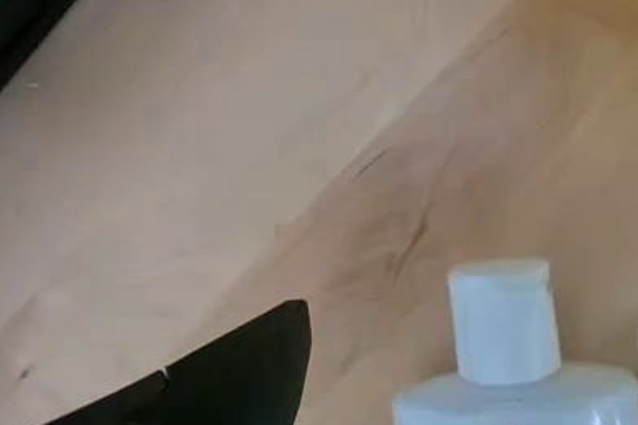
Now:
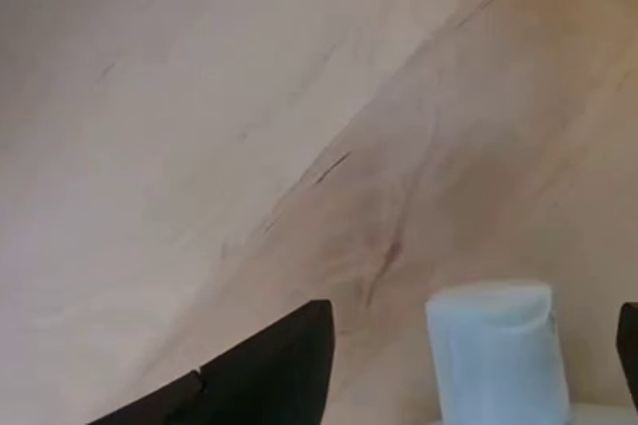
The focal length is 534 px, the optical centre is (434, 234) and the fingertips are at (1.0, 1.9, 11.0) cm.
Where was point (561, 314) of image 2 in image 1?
[555, 283]
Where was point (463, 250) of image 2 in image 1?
[478, 231]
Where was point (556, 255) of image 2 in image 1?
[553, 237]
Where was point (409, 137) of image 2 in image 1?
[434, 140]
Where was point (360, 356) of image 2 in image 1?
[388, 319]
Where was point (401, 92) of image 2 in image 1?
[427, 106]
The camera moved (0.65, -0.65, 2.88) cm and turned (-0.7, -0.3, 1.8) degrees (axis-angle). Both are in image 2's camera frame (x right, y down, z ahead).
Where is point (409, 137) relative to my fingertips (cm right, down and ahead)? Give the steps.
Match in image 1: (434, 140)
Lens distortion: small
Corrected for the turn = (434, 140) rotated by (0.7, 0.3, -1.8) degrees = (434, 133)
Disparity in x = 434 − 409 = 25 px
Pixels from centre = 434 − 434 = 0 px
Depth = (focal length × move right − pixels from centre × move ahead) / disparity = (534 × 0.65 − 0 × 2.88) / 25 = (347.1 − 0) / 25 = 347.1 / 25 = 13.9 cm
Right of the camera = (x − centre x) × depth / focal length = (409 − 434) × 13.9 / 534 = -0.7 cm
Down from the camera = (y − centre y) × depth / focal length = (137 − 234) × 13.9 / 534 = -2.5 cm
Offset = (right, down, depth) − fingertips = (-0.7, -2.5, 13.9) − (1.0, 1.9, 11.0) = (-1.7, -4.4, 2.9) cm
Between the fingers? no
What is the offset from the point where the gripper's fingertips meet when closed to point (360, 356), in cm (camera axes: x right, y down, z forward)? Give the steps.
Match in image 1: (388, 319)
Lens distortion: small
Corrected for the turn = (388, 319) rotated by (0.7, 0.3, -1.8) degrees = (393, 314)
Disparity in y = 314 − 356 = -42 px
Pixels from centre = 314 − 234 = 80 px
Depth = (focal length × move down − pixels from centre × move ahead) / disparity = (534 × (-0.65) − 80 × 2.88) / (-42) = (-347.1 − 230.4) / (-42) = -577.5 / (-42) = 13.8 cm
Right of the camera = (x − centre x) × depth / focal length = (360 − 434) × 13.8 / 534 = -1.9 cm
Down from the camera = (y − centre y) × depth / focal length = (356 − 234) × 13.8 / 534 = 3.2 cm
Offset = (right, down, depth) − fingertips = (-1.9, 3.2, 13.8) − (1.0, 1.9, 11.0) = (-2.9, 1.3, 2.8) cm
Between the fingers? no
